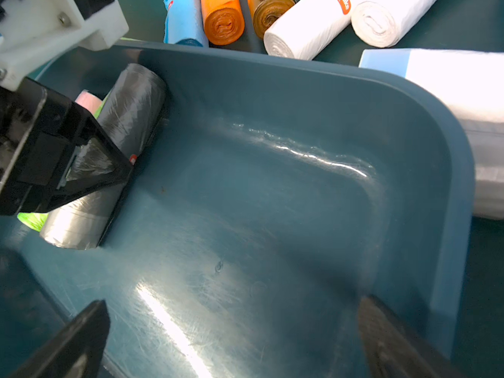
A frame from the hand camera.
is the blue roll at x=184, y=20 on the right or left of the robot hand in this shot? Answer: left
Should the gripper go up or down in the frame to retreat from the blue roll? Answer: down
